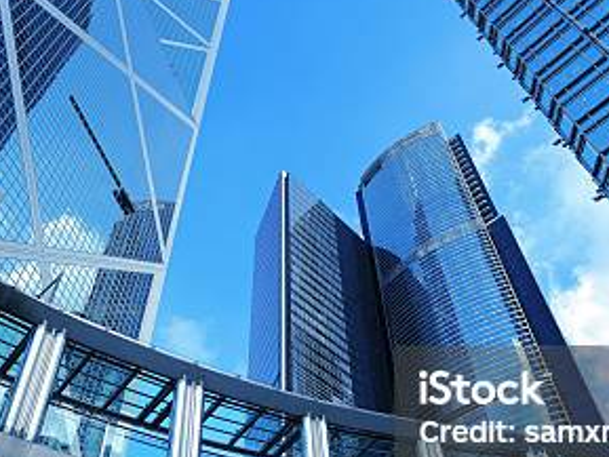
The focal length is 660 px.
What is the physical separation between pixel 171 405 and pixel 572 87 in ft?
107

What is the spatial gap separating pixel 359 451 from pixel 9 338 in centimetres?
1147

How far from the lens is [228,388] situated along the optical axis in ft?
62.4

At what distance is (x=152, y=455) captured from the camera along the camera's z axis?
15413mm

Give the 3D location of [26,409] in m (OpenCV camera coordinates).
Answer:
(-6.38, 4.17, 14.64)

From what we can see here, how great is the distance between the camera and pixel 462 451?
2163 cm

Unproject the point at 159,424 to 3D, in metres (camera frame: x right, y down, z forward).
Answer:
(-4.30, 5.79, 18.94)

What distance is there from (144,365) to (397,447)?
880 cm

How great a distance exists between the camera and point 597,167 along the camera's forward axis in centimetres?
3721

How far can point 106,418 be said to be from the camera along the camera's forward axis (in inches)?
732

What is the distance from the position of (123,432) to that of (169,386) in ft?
5.84

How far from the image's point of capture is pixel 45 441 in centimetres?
1437

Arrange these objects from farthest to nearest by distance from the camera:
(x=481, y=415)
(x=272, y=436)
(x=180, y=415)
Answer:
1. (x=481, y=415)
2. (x=272, y=436)
3. (x=180, y=415)

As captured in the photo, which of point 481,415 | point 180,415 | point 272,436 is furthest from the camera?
point 481,415

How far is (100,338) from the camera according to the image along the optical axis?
1763cm

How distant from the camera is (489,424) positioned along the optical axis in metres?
21.4

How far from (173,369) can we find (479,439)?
34.5 feet

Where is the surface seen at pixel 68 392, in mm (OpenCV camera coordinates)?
(-6644, 4636, 18014)

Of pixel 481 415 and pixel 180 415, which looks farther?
pixel 481 415

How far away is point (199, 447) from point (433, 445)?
26.7 ft

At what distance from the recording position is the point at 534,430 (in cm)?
2268
